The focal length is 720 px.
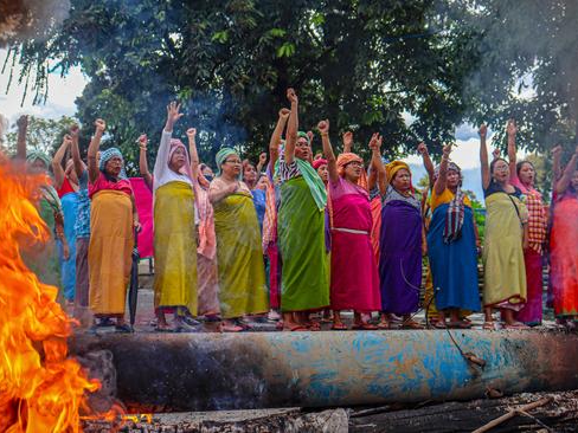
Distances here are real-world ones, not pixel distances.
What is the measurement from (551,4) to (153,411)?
6.21 meters

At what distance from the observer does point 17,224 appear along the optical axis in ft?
13.3

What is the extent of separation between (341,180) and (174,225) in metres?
1.78

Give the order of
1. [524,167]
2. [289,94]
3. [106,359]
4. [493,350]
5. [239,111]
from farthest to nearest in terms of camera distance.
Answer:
[239,111], [524,167], [289,94], [493,350], [106,359]

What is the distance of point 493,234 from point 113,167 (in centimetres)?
408

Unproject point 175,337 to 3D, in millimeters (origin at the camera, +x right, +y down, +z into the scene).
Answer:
(-714, 768, 4585)

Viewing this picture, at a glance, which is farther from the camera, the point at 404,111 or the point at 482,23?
the point at 404,111

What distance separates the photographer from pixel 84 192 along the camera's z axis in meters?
7.65

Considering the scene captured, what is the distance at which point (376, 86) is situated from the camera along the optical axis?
13.6 metres

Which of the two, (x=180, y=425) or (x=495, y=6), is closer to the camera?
(x=180, y=425)

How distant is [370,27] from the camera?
12635 millimetres

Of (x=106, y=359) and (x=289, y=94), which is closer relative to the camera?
(x=106, y=359)

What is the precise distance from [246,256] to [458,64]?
5922mm

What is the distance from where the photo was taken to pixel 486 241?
7.84 meters

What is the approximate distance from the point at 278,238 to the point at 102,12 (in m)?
5.50

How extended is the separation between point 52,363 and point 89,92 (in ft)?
33.2

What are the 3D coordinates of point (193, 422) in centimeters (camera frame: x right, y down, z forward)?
(-58, 126, 442)

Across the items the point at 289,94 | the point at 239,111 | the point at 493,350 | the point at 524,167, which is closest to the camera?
the point at 493,350

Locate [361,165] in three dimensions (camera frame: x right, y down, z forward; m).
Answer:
(0.78, -0.55, 7.68)

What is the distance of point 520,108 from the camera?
989 cm

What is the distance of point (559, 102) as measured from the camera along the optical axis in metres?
8.83

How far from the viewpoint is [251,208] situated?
7559 mm

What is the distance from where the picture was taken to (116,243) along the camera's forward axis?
275 inches
